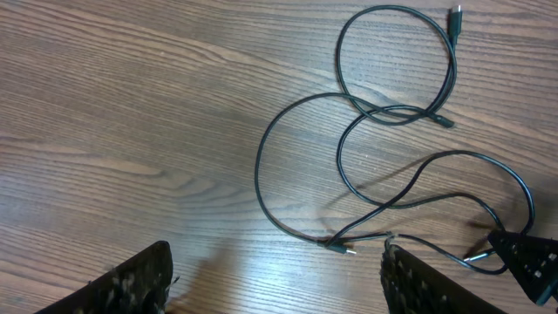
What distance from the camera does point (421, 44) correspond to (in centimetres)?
32.8

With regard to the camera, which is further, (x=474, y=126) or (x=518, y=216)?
(x=518, y=216)

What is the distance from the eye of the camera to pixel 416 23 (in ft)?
1.061

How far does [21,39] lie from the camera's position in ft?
1.081

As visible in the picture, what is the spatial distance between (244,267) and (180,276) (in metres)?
0.090

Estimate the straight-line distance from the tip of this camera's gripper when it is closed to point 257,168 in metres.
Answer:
0.263

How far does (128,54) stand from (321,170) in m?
0.270

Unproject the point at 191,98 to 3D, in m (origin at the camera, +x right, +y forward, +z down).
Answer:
(-0.106, 0.341, -0.072)

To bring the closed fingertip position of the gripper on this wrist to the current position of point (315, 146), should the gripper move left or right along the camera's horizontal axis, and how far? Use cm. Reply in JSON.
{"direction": "right", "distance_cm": 4.5}

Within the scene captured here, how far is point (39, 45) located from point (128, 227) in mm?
243

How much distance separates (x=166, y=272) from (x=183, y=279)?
336mm

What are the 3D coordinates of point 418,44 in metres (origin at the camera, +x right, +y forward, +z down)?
(0.161, 0.328, -0.132)

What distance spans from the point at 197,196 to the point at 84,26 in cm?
24.0

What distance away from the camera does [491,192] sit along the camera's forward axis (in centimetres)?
36.1

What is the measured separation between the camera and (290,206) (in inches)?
14.42

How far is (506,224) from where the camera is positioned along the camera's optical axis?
1.213 ft

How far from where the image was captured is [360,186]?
0.361 m

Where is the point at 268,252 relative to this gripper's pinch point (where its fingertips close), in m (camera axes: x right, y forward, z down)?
(-0.015, 0.284, 0.093)

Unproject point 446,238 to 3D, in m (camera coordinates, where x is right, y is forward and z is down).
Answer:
(0.222, 0.374, 0.108)

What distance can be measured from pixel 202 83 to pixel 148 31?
0.084m

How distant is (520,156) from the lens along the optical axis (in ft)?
1.155

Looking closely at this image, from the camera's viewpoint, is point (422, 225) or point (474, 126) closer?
point (474, 126)

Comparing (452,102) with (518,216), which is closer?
(452,102)

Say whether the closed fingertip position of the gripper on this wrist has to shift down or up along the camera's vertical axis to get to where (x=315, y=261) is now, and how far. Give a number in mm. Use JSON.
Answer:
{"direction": "down", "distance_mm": 106}

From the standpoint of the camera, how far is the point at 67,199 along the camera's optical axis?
1.203 ft
